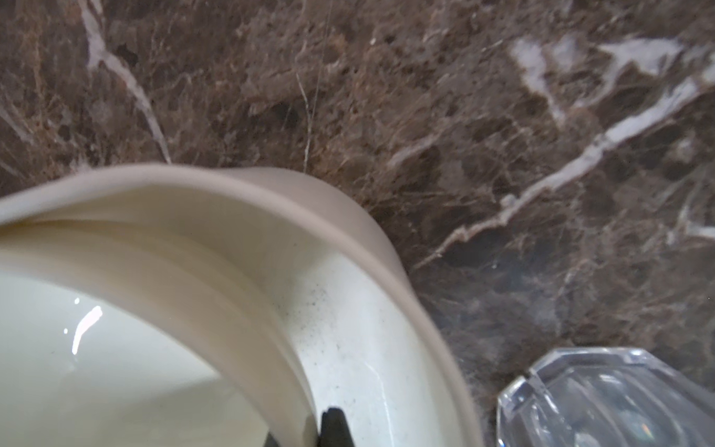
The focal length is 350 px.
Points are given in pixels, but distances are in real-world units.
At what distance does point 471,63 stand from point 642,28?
46 millimetres

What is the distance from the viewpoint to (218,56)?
0.386ft

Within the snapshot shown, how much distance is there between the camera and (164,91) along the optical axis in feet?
0.395

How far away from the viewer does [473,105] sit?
0.119 m

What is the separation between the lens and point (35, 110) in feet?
0.405

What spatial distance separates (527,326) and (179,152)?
0.139 m

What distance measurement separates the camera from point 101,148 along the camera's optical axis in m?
0.126

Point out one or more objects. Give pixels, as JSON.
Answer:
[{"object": "clear cup", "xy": [624, 435]}, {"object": "cream bowl", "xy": [24, 380]}]

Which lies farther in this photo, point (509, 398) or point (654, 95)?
point (509, 398)

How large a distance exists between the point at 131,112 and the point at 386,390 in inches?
5.45

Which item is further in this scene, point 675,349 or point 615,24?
point 675,349

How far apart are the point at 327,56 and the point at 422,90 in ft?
0.106

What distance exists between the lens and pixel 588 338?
0.439ft

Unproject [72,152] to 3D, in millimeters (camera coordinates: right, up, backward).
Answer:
(-114, 26, -126)

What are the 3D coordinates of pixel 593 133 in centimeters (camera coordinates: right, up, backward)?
(7.1, 2.6, -11.9)

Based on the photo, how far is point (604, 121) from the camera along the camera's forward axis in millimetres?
118

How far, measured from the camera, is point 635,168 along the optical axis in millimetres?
121
